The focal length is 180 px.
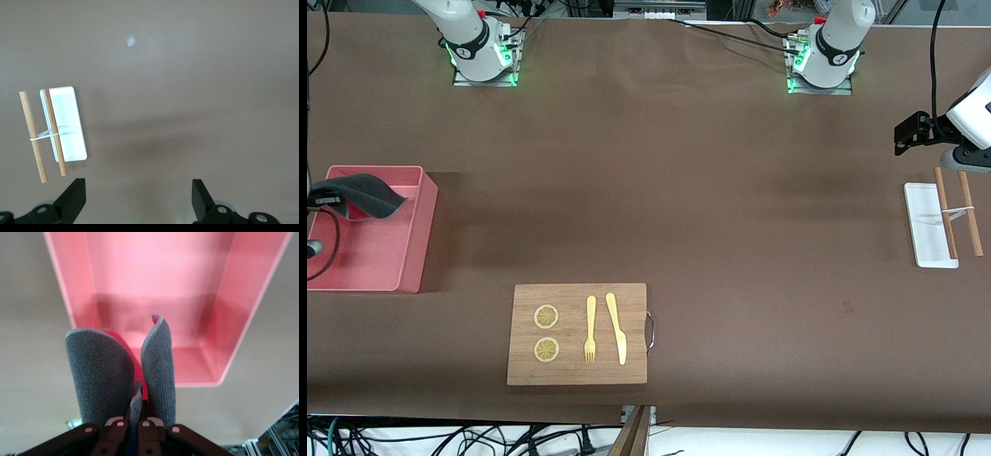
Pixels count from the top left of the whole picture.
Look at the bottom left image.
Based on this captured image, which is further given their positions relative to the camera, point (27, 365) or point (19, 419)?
point (19, 419)

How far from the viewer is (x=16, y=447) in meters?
0.725

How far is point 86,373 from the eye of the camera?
6.39 inches

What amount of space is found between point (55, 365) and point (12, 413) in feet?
0.946

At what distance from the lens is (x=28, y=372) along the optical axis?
0.436 metres

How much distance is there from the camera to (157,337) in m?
0.150

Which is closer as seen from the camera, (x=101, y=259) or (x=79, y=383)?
(x=79, y=383)

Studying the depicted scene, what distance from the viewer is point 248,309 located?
0.243 meters

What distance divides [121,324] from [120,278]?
92mm

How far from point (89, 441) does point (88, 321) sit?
0.221 metres

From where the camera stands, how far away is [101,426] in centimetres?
15.8

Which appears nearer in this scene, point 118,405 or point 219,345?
point 118,405

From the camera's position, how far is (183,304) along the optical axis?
340 millimetres

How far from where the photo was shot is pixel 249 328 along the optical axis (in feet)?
1.270

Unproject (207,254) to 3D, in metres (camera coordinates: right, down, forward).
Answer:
(0.089, -0.143, 0.284)

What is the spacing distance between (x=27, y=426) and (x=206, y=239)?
0.754 metres

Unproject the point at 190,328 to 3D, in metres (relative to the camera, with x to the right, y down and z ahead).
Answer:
(0.083, -0.033, 0.379)

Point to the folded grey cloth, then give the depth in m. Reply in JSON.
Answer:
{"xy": [101, 372], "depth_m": 0.163}
